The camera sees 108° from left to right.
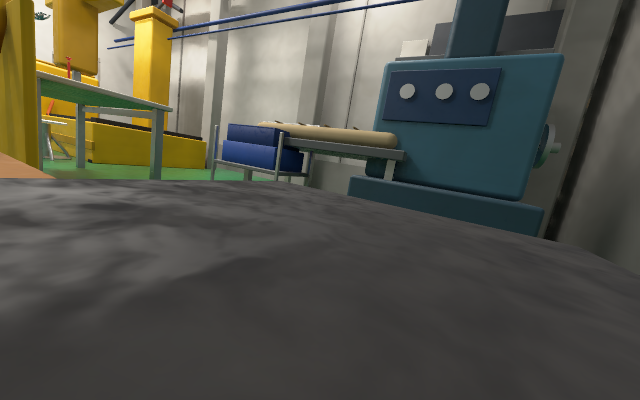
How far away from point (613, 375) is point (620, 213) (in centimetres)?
282.3

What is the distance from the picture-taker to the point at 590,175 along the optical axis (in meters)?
2.28

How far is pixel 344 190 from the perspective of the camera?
4.08 meters

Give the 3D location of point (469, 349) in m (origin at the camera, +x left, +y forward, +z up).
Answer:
(-0.043, 0.067, -0.043)

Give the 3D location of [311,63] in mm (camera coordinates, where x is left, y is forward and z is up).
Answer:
(139, 3807, 2228)

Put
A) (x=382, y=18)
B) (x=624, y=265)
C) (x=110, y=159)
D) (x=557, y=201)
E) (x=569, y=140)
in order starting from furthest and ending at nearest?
1. (x=382, y=18)
2. (x=110, y=159)
3. (x=557, y=201)
4. (x=569, y=140)
5. (x=624, y=265)

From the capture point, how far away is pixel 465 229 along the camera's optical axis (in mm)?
250

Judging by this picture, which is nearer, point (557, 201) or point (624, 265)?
point (624, 265)

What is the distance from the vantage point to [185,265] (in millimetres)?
87

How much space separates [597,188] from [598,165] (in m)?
0.24

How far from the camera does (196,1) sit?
18.222ft

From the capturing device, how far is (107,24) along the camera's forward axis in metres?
6.06

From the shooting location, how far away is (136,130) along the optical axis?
3.53 meters

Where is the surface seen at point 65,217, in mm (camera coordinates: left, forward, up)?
(123, 112, -8)

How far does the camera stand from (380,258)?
0.13 meters

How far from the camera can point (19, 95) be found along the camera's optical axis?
1031 millimetres

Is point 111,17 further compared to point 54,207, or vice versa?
point 111,17

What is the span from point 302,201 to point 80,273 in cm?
19.6

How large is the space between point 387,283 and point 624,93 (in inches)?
137.08

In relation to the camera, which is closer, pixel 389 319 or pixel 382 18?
pixel 389 319

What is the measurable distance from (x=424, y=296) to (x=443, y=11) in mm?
4459

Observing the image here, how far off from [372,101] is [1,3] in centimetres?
363.6

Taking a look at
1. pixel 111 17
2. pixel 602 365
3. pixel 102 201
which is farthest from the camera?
pixel 111 17
